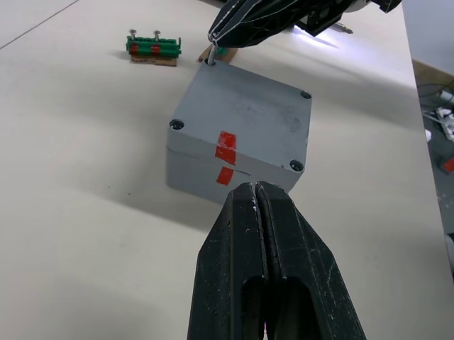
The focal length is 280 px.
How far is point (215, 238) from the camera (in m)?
0.07
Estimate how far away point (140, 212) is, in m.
0.16
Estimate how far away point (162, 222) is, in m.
0.16
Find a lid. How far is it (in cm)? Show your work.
Pixel: (245, 122)
Edge pixels: (182, 102), (307, 137)
Span in pixels = sqrt((307 - 182)**2 + (137 - 102)**2) = 130 px
True span ~ 7.1 cm
Depth = focal length * true span / span in pixels = 280 * 7.1 / 130 = 15.3 cm
